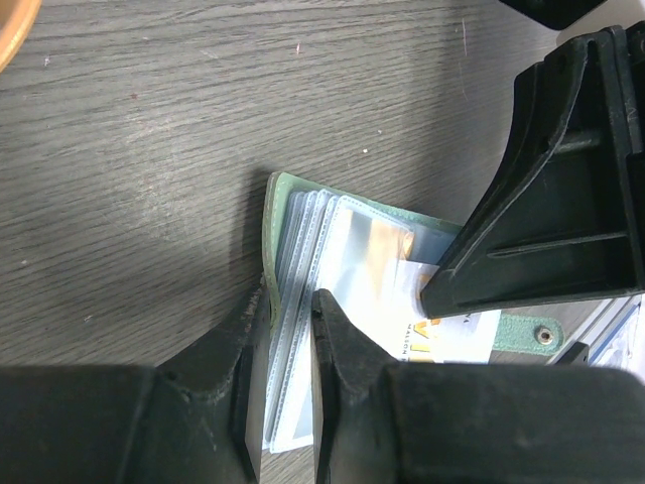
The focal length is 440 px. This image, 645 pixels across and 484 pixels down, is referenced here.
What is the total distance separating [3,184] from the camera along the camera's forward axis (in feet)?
0.327

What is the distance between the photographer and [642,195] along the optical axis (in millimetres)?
163

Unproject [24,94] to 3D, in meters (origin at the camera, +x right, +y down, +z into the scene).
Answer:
(-0.071, -0.035, 0.099)

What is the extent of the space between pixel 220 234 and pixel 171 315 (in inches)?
1.20

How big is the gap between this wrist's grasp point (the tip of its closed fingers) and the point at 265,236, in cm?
2.2

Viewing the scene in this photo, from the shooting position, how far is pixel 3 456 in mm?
28

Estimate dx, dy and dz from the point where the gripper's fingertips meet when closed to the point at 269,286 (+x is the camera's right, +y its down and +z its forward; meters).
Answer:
(-0.006, -0.003, 0.002)

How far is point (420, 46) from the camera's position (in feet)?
0.638

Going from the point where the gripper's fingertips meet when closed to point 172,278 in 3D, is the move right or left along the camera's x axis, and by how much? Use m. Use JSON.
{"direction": "left", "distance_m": 0.035}

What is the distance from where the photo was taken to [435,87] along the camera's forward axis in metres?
0.208

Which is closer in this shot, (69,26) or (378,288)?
(69,26)

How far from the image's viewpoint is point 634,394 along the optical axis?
0.112ft

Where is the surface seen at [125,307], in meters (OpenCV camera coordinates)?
(-0.059, 0.020, 0.127)

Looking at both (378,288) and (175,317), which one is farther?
(378,288)

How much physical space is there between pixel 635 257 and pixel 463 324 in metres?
0.070

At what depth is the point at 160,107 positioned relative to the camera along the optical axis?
122 millimetres

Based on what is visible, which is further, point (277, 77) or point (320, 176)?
point (320, 176)

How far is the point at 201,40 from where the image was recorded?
12.6 centimetres

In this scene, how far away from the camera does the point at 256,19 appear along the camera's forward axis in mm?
137

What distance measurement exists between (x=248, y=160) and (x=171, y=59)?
0.128 ft

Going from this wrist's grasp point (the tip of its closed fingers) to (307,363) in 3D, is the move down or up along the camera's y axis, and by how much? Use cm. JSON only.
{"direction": "down", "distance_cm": 2.4}

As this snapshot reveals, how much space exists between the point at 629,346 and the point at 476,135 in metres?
0.507

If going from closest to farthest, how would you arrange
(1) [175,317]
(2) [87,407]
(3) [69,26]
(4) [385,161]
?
1. (2) [87,407]
2. (3) [69,26]
3. (1) [175,317]
4. (4) [385,161]

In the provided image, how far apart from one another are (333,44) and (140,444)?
6.14 inches

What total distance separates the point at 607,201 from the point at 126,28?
17.8cm

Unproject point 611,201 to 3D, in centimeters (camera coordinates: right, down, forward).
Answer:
(10.9, -1.6, 17.2)

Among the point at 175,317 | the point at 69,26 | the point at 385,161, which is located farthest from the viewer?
the point at 385,161
